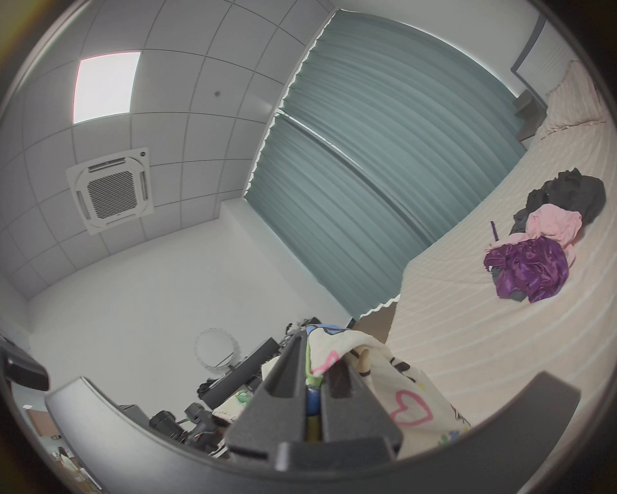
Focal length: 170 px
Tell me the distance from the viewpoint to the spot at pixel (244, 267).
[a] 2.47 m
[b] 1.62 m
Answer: a
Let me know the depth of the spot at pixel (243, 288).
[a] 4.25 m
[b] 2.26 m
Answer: b
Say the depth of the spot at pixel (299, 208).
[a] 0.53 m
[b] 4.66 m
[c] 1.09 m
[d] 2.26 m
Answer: d
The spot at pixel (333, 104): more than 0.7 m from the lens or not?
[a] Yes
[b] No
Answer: a
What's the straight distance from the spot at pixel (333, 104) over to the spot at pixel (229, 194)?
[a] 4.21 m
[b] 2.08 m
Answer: b
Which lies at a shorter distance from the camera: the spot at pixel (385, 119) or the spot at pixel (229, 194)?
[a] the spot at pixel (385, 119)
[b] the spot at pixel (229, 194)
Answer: a
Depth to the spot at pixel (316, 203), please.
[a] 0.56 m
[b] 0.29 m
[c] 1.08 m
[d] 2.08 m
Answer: d
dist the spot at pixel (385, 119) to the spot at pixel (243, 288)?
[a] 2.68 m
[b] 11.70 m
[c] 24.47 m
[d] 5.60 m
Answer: a
